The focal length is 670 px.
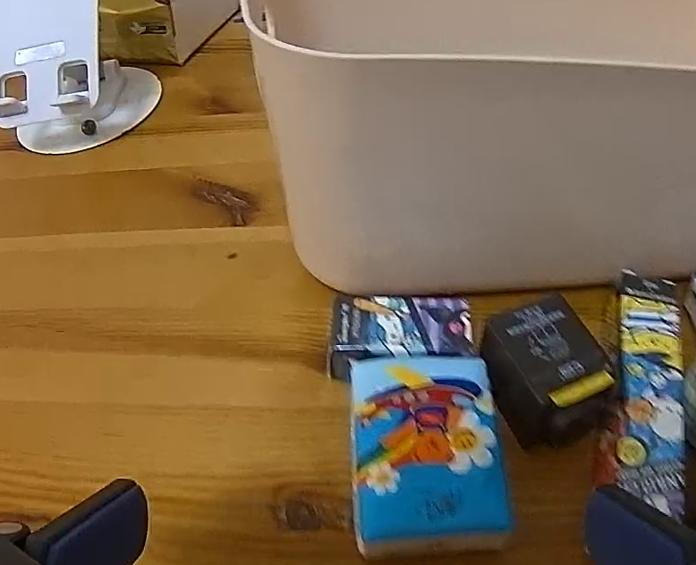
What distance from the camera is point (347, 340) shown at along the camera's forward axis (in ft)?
0.757

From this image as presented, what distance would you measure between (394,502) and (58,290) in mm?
185

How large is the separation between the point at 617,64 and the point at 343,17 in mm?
220

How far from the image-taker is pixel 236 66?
0.410 meters

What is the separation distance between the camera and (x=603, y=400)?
20.7 centimetres

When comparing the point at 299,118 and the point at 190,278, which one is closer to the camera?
the point at 299,118

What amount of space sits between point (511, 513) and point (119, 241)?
0.215 metres

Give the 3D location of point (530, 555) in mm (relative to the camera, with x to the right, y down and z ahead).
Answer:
(59, 88, 198)

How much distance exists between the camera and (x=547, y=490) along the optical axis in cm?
21.3

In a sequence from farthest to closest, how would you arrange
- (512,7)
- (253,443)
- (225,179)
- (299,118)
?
(512,7)
(225,179)
(253,443)
(299,118)

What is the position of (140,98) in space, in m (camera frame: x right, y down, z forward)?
(-0.127, -0.114, 0.386)

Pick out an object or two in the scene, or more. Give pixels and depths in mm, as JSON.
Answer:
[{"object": "black box", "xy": [548, 372], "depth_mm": 209}, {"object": "long yellow-blue pack", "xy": [647, 408], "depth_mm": 207}, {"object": "wooden table", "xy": [83, 318], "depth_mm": 273}, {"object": "bright blue cartoon pack", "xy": [428, 452], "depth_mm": 201}, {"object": "beige plastic bin", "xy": [584, 139], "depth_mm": 197}, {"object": "white phone stand", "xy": [52, 32], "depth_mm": 315}]

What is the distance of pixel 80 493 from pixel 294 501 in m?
0.079

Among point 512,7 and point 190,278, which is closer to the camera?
point 190,278

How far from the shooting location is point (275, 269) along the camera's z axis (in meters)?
0.287

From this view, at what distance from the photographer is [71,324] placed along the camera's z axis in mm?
272

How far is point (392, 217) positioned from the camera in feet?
0.741

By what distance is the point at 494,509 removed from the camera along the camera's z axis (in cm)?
19.0
